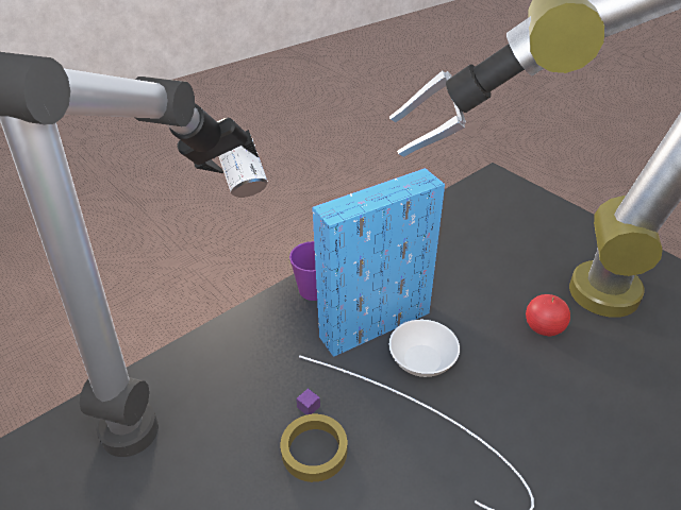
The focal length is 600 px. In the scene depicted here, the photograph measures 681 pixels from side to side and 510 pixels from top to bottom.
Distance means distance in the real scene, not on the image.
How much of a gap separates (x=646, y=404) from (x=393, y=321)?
43.0cm

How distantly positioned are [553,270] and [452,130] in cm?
42.7

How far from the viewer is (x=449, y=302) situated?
1.15 metres

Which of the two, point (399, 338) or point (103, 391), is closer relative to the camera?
point (103, 391)

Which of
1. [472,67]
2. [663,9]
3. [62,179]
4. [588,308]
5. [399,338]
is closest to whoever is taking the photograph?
[62,179]

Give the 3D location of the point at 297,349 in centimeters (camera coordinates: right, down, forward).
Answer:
(-7.6, 16.6, 106.4)

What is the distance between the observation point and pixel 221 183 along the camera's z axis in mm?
2617

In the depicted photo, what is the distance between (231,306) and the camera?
205.7cm

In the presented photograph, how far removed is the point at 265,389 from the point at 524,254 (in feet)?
1.98

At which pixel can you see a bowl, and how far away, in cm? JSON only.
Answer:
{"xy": [424, 347], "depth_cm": 105.7}

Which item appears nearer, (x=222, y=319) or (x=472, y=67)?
(x=472, y=67)

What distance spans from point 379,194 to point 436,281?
339 mm

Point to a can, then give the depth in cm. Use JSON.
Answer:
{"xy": [243, 172], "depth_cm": 113.5}

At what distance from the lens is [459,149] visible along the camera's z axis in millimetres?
2800

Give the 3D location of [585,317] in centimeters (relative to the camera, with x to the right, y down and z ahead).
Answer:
(45.3, 11.5, 111.2)

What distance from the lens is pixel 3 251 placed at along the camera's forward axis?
2.29 metres

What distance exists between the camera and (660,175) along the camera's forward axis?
942 mm

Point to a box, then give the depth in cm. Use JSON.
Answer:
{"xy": [376, 258], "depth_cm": 95.2}

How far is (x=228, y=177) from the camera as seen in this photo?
3.778 ft

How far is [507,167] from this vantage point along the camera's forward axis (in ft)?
8.79
